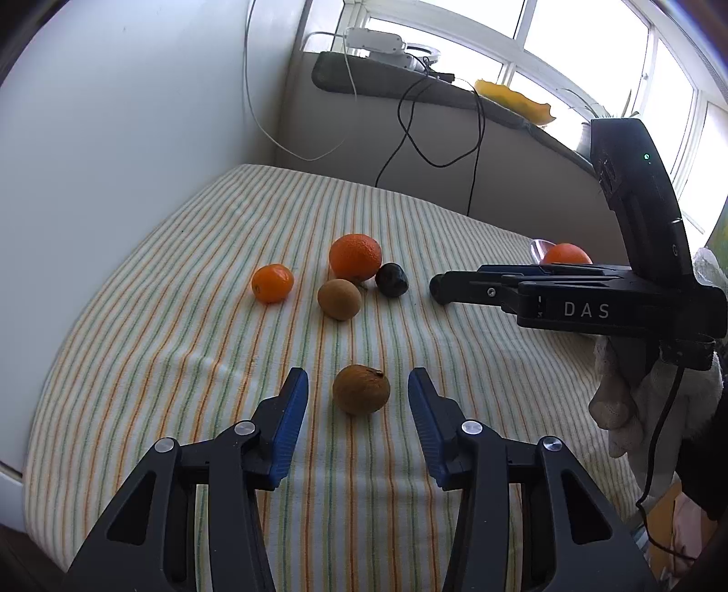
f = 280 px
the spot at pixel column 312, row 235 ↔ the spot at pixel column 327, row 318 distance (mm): 95
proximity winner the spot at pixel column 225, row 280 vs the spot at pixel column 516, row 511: spot at pixel column 516, row 511
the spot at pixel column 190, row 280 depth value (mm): 165
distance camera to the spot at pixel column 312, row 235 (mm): 236
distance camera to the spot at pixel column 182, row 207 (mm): 226
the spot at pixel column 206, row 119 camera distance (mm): 215
